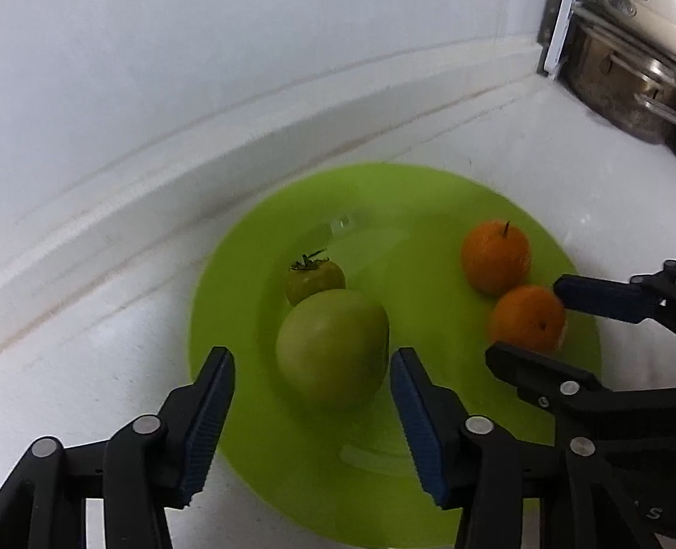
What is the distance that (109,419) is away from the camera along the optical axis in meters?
0.16

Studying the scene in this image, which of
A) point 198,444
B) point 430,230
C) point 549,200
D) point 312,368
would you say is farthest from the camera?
point 549,200

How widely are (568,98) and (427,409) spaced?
504 millimetres

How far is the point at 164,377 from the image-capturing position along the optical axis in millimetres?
174

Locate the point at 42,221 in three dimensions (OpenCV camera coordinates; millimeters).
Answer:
(-173, -30, 163)

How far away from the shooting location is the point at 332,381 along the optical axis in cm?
13.6

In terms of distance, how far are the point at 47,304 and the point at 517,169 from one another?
0.38m

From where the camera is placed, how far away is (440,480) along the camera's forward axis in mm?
68

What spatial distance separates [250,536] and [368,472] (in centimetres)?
6.2

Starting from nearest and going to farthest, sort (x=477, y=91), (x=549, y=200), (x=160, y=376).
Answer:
(x=160, y=376), (x=549, y=200), (x=477, y=91)

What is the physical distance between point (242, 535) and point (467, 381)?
132 mm

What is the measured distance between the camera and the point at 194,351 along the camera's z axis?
0.16 m

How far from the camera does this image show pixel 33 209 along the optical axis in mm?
155

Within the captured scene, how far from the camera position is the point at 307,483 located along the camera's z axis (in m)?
0.14

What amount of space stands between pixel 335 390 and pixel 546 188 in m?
0.25

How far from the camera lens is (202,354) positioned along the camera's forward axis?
162 mm

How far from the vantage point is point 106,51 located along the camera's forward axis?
0.427 ft

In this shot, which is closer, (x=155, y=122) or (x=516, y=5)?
(x=155, y=122)

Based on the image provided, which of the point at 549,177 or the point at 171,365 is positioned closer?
the point at 171,365

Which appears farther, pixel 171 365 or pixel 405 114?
pixel 405 114

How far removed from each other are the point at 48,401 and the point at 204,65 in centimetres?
21.9

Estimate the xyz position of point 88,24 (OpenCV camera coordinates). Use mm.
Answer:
(-117, -120, 113)

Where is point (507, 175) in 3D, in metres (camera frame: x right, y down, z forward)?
(0.142, -0.080, 0.275)
